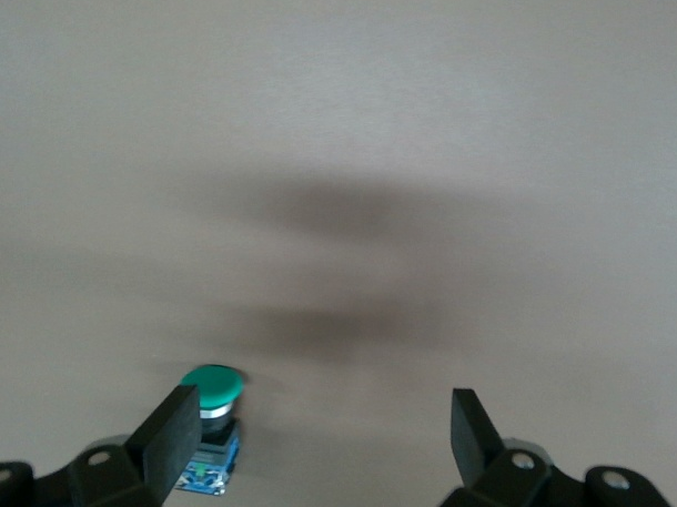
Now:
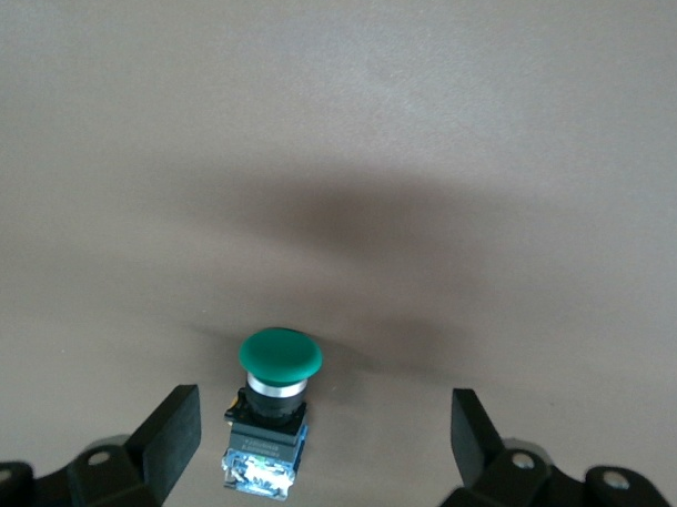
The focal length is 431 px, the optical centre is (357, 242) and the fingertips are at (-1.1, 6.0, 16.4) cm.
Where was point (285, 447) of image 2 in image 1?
[218, 455]
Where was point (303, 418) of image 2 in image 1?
[232, 432]
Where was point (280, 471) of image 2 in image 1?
[216, 473]
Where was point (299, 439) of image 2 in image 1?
[230, 448]
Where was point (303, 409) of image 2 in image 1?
[232, 425]
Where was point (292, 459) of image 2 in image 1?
[224, 464]
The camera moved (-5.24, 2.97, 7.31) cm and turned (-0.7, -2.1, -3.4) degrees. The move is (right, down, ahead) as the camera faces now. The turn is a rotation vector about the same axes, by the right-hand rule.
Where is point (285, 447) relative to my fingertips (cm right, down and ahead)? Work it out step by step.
In image 1: (218, 455)
Lens distortion: small
Without the rotation = (218, 455) rotated by (0.7, 2.1, 3.4) degrees = (224, 438)
Parallax in x = 224 - 285 = -61 px
Pixels from centre = 224 - 357 = -133 px
Depth = (focal length * move right - pixels from centre * move ahead) / parallax = (431 * (-5.24) - (-133) * 7.31) / (-61) = (-2258.44 - (-972.23)) / (-61) = -1286.21 / (-61) = 21.1 cm
Right of the camera = (x - centre x) * depth / focal length = (285 - 357) * 21.1 / 431 = -3.5 cm
Down from the camera = (y - centre y) * depth / focal length = (447 - 242) * 21.1 / 431 = 10.0 cm
Offset = (right, down, depth) - fingertips = (-3.5, 10.0, 21.1) - (-1.1, 6.0, 16.4) = (-2.4, 4.0, 4.7) cm
If I closed now, would that point be between the fingertips? no
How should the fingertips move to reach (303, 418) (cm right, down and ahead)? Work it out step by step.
In image 1: (232, 432)
Lens distortion: small
Without the rotation = (232, 432) rotated by (0.7, 2.1, 3.4) degrees = (239, 417)
Parallax in x = 239 - 303 = -64 px
Pixels from centre = 239 - 357 = -118 px
Depth = (focal length * move right - pixels from centre * move ahead) / parallax = (431 * (-5.24) - (-118) * 7.31) / (-64) = (-2258.44 - (-862.58)) / (-64) = -1395.86 / (-64) = 21.8 cm
Right of the camera = (x - centre x) * depth / focal length = (303 - 357) * 21.8 / 431 = -2.7 cm
Down from the camera = (y - centre y) * depth / focal length = (418 - 242) * 21.8 / 431 = 8.9 cm
Offset = (right, down, depth) - fingertips = (-2.7, 8.9, 21.8) - (-1.1, 6.0, 16.4) = (-1.6, 2.9, 5.4) cm
If I closed now, would that point be between the fingertips? no
